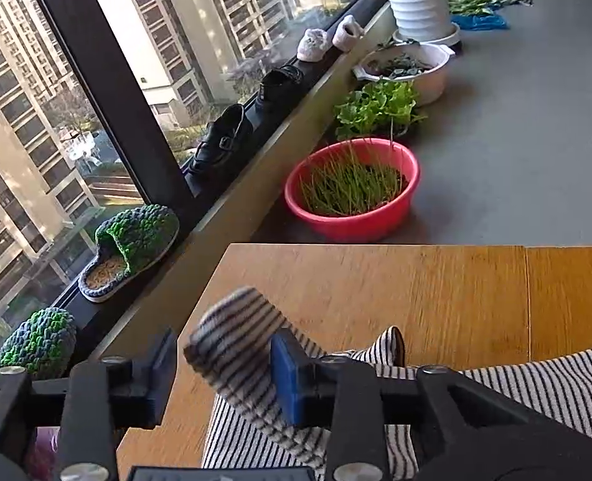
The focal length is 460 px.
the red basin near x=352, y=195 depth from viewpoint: 116.8 cm
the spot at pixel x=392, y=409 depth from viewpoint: 8.5 cm
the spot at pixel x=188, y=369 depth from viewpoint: 34.2 cm
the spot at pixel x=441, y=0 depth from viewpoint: 165.3 cm
